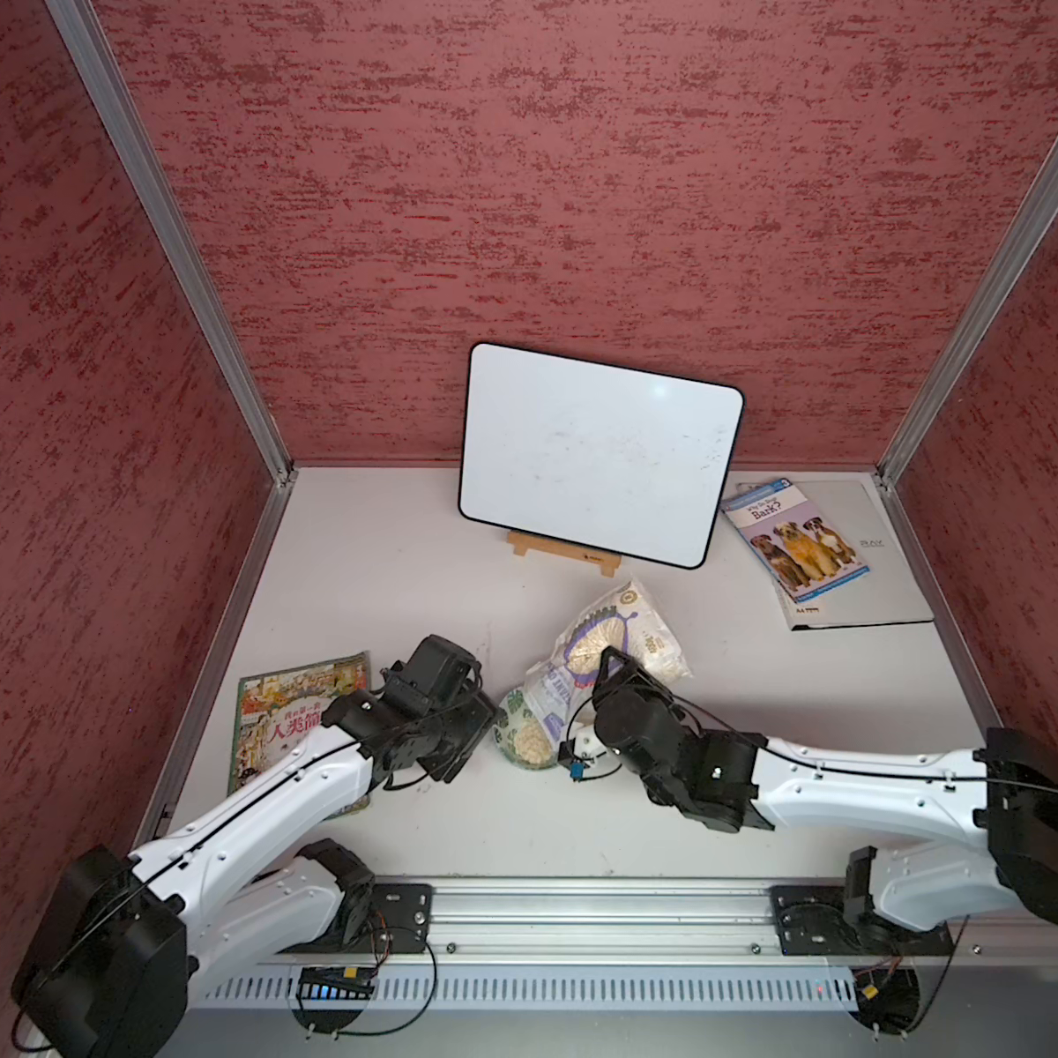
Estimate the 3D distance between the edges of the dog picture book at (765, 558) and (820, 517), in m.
0.134
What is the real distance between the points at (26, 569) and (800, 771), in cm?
79.5
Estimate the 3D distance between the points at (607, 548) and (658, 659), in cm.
33.2
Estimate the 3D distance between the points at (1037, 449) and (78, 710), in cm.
128.8
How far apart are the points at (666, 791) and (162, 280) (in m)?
0.949
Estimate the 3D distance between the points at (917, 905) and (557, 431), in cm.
71.7
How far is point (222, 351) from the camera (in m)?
1.056
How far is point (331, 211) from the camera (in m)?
0.893
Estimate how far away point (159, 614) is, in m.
0.904
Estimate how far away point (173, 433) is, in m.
0.932
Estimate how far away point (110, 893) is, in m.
0.441
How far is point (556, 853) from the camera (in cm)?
80.6
